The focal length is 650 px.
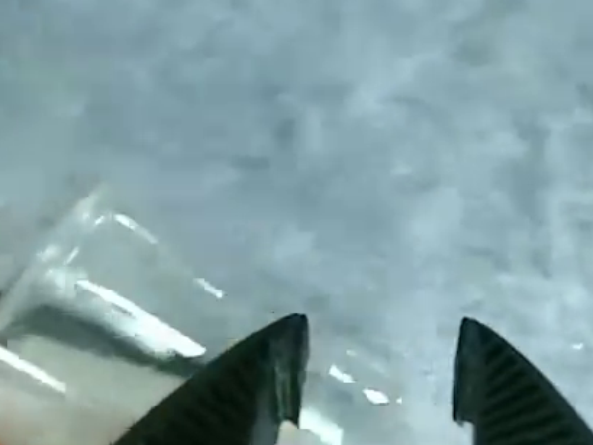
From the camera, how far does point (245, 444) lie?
96 mm

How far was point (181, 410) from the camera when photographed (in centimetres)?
10.1

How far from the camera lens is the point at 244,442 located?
0.10 meters

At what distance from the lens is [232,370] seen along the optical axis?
11.1cm
